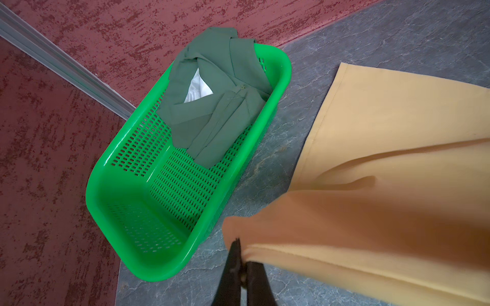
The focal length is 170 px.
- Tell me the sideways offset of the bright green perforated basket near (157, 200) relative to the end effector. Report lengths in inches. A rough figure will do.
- left by 7 in
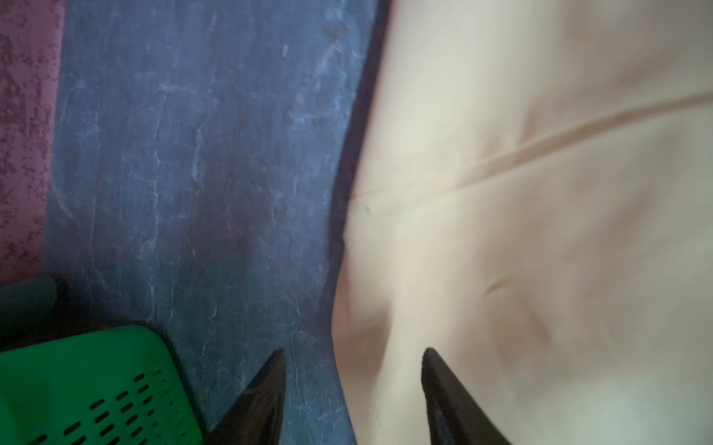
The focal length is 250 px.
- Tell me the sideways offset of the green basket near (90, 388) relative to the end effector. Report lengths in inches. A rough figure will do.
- left by 6 in
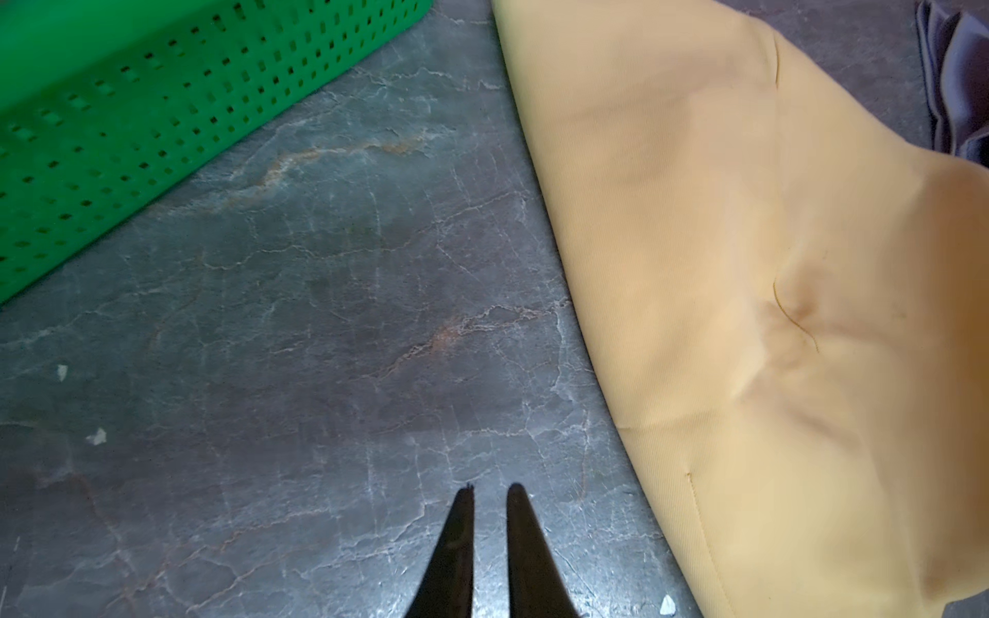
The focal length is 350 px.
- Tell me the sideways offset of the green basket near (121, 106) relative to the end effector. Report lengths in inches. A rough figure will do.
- left by 5 in
